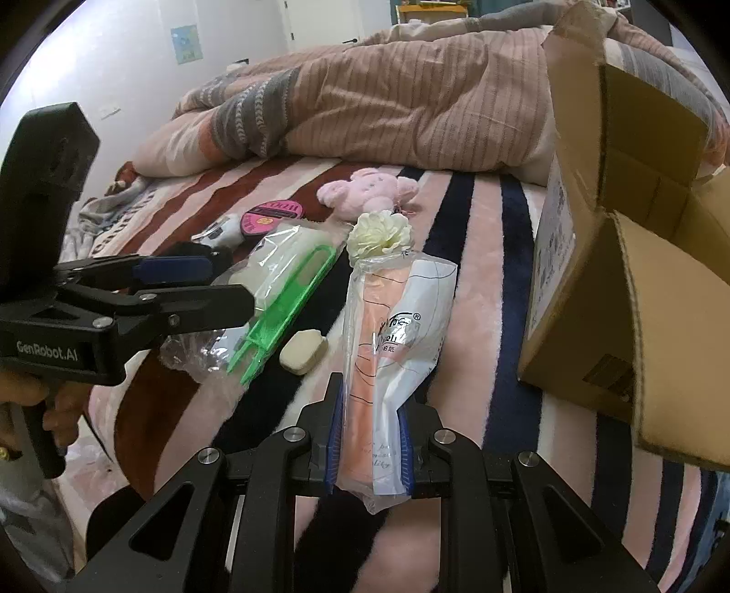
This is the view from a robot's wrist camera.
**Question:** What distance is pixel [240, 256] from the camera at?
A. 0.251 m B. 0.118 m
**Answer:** A. 0.251 m

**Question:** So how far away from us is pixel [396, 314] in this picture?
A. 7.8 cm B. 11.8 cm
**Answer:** B. 11.8 cm

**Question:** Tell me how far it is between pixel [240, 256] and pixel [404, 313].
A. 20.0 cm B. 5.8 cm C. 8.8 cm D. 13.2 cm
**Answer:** A. 20.0 cm

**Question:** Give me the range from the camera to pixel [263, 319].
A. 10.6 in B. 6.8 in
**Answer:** B. 6.8 in

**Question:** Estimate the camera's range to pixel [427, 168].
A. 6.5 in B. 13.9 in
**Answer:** B. 13.9 in

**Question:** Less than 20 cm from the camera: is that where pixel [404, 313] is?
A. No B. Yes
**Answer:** B. Yes

